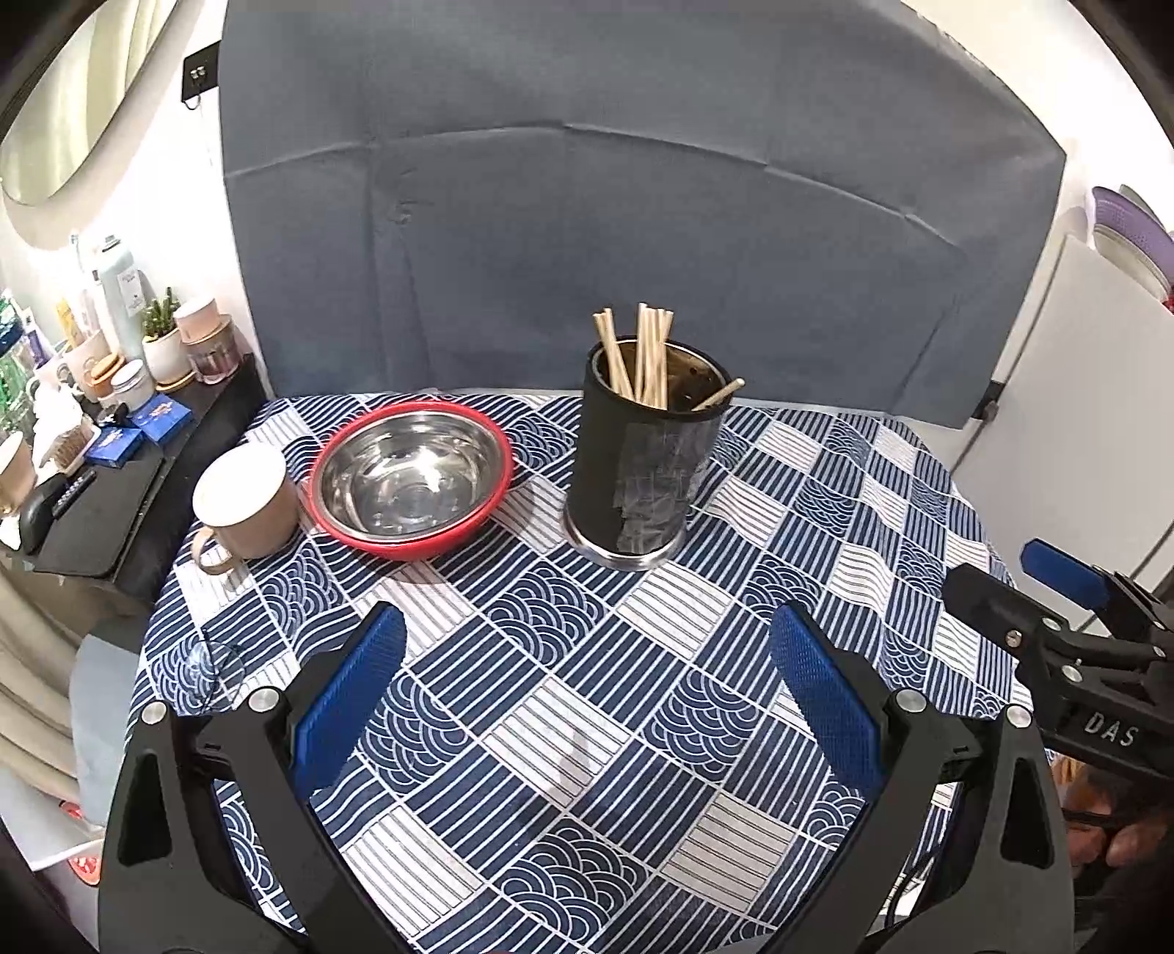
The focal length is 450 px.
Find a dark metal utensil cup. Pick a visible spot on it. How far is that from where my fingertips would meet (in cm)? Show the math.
Where the fingertips would meet: at (584, 598), depth ≈ 13.1 cm
Dark metal utensil cup: at (642, 461), depth ≈ 30.0 cm
Ahead = object depth - fingertip depth = 30.0 - 13.1 = 16.9 cm
Right of the fingertips ≈ 3.9 cm
Down from the fingertips ≈ -4.7 cm
Straight-line distance = sqrt(ahead^2 + right^2 + down^2) = sqrt(16.9^2 + 3.9^2 + (-4.7)^2) = 18.0 cm
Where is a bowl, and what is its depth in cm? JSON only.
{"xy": [409, 478], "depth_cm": 39.8}
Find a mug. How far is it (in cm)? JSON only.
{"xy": [246, 508], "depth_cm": 29.2}
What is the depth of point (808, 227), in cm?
40.2
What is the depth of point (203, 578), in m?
0.301
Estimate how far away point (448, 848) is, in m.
0.203
